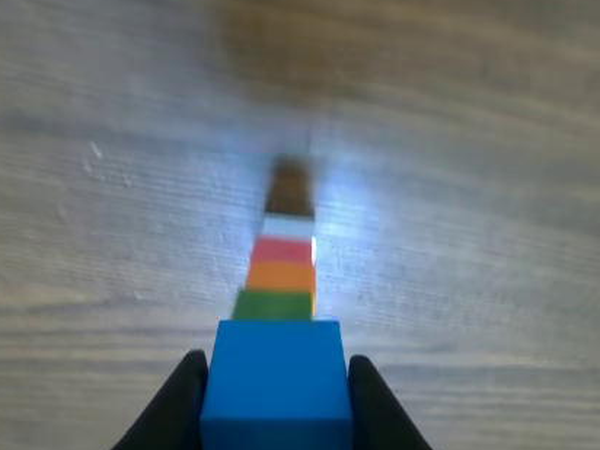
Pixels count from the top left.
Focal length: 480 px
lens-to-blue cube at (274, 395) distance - 0.079 m.
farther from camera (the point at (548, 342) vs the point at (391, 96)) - The point at (548, 342).
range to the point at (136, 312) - 0.262 m.
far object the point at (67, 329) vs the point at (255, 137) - The point at (67, 329).
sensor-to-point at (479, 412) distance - 0.282 m.
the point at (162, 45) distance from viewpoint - 0.215 m.
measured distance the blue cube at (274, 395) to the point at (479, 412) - 0.245 m.
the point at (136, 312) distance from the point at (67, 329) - 0.043 m.
